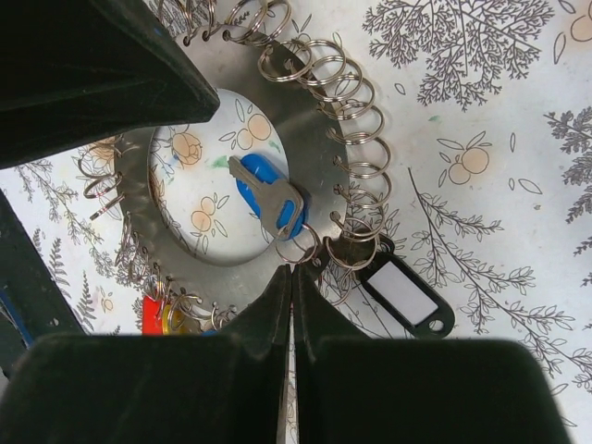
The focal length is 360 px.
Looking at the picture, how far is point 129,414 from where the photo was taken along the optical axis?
2.9 centimetres

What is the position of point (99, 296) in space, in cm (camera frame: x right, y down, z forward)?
(-13.3, 4.7, 24.3)

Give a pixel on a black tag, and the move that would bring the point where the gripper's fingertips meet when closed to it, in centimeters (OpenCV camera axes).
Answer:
(403, 296), offset (5.0, 1.3, 1.5)

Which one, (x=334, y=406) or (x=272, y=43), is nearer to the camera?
(x=334, y=406)

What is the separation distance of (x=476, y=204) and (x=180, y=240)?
15.1cm

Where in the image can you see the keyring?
(310,125)

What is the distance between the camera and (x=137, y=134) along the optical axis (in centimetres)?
19.6

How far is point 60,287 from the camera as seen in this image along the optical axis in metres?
0.26

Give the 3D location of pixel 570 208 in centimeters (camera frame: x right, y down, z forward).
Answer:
(10.2, -0.6, 13.3)

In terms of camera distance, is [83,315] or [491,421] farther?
[83,315]

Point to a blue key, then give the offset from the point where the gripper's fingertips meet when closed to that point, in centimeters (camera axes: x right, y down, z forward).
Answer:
(267, 199), offset (-1.2, -3.2, 2.1)

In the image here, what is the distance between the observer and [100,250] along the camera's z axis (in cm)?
23.2

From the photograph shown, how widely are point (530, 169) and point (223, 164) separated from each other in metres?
0.13

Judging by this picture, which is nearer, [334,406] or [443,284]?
[334,406]

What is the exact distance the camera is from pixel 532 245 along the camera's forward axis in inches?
5.55

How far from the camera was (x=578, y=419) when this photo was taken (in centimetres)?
15.0

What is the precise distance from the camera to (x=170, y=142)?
0.19 m

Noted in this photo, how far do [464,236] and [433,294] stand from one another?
2.9 cm

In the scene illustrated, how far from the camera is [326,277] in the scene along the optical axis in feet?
0.58

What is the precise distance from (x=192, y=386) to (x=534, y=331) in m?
0.16
